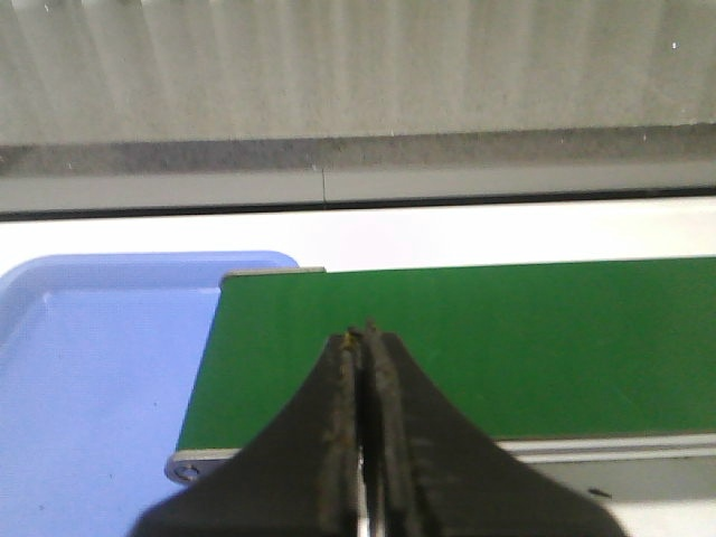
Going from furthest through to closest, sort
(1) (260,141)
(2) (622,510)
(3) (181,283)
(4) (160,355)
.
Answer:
(1) (260,141)
(3) (181,283)
(4) (160,355)
(2) (622,510)

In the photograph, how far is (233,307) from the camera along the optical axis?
38.9cm

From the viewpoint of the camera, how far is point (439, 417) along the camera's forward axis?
82 mm

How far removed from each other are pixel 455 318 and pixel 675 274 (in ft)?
0.537

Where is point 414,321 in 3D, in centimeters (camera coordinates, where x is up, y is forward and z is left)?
(-5.3, 37.0, -3.8)

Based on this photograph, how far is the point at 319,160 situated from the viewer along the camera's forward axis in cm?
57.5

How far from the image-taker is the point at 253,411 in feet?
1.046

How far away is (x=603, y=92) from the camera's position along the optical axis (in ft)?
1.815

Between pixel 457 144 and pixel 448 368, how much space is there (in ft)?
0.964

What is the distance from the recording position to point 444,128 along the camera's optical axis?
22.55 inches

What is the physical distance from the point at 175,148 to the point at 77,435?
11.48 inches

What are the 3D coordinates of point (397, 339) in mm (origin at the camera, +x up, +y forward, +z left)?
(-20, 115, -8)

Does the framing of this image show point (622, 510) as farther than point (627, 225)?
No

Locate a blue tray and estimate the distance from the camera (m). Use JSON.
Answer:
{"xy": [88, 369], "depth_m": 0.430}

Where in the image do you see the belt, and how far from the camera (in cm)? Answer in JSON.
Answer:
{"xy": [536, 336], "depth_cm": 35.6}

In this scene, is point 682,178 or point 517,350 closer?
point 517,350

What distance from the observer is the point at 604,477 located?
321 mm

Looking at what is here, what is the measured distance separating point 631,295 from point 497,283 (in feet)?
0.294

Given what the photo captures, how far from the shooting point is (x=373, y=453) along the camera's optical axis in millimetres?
101
